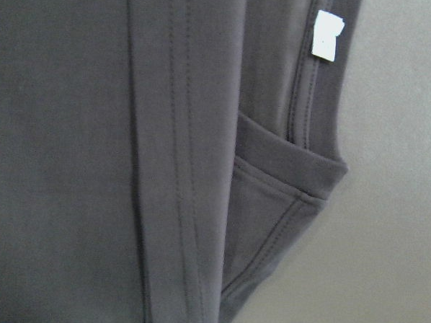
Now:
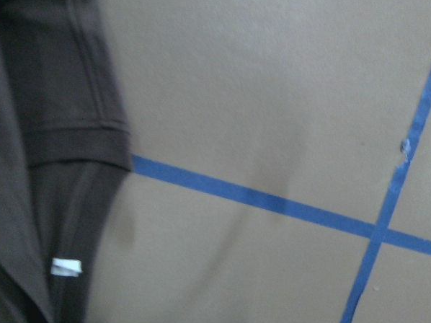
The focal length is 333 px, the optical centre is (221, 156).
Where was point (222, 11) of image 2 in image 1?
out of view
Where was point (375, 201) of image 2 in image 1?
out of view
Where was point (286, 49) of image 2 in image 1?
out of view
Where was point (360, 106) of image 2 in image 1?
out of view
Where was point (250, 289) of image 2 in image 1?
out of view
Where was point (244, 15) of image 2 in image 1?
out of view
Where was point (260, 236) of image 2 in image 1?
out of view
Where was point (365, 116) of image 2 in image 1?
out of view
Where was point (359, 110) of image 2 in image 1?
out of view
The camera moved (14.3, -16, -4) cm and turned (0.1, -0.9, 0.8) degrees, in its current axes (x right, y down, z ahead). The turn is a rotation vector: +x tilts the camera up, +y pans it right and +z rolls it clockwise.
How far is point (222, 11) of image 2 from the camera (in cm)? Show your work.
Match in image 1: out of view, so can't triangulate
Depth ≈ 18.2 cm
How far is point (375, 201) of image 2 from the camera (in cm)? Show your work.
Match in image 1: out of view, so can't triangulate
Depth ≈ 21.9 cm
